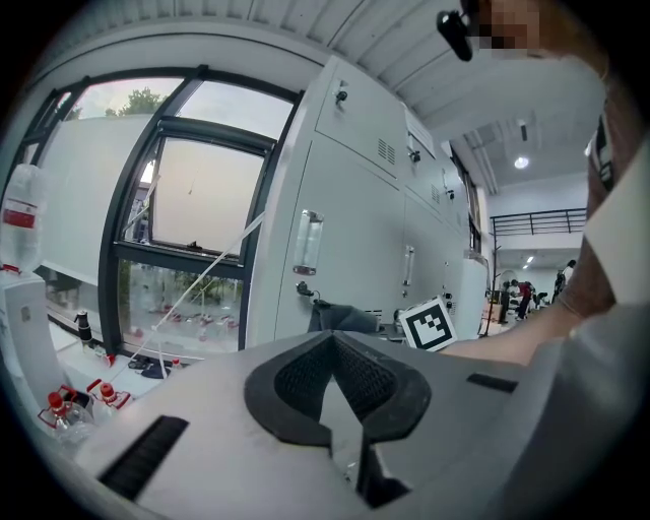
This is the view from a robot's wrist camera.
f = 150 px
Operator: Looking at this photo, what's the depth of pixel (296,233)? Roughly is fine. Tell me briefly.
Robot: Approximately 25 cm.
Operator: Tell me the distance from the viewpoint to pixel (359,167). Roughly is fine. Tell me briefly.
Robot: It's 31 cm away.
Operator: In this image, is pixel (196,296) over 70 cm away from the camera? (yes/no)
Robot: Yes
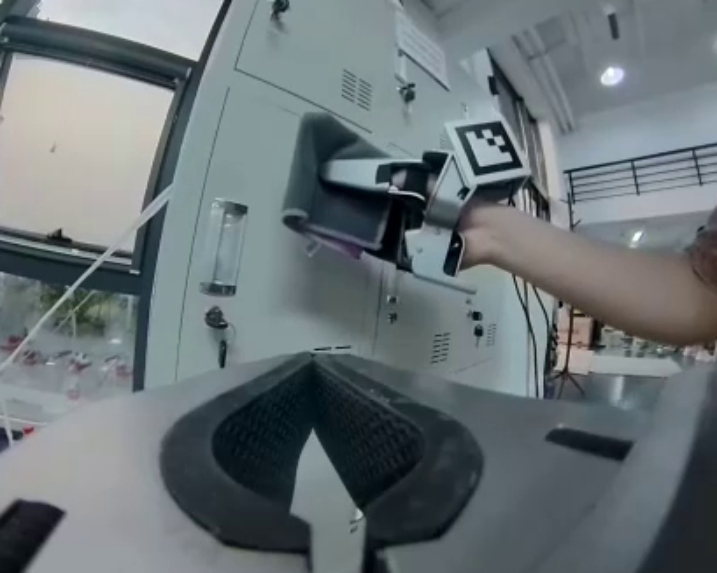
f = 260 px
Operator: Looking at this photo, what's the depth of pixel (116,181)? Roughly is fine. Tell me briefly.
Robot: Approximately 68 cm.
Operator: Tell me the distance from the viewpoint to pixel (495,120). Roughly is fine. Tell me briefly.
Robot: It's 21 cm away.
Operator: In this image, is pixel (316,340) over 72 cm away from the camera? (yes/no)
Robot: No
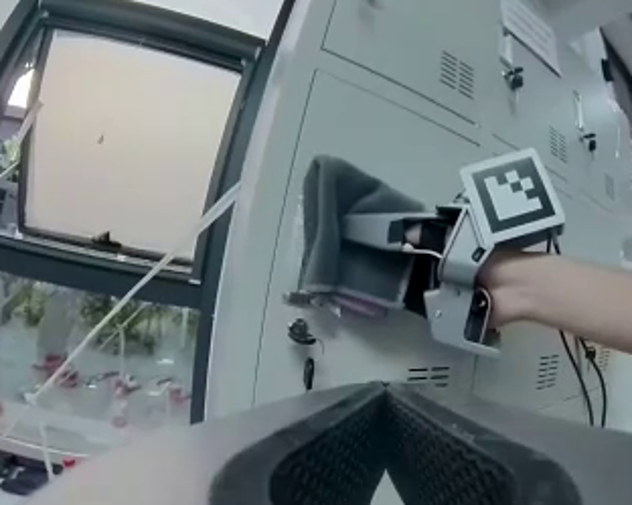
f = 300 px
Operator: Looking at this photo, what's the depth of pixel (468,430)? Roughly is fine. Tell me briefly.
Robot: Approximately 7 cm.
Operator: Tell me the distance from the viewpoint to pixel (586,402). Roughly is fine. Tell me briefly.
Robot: It's 49 cm away.
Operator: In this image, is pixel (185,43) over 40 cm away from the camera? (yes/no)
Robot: Yes
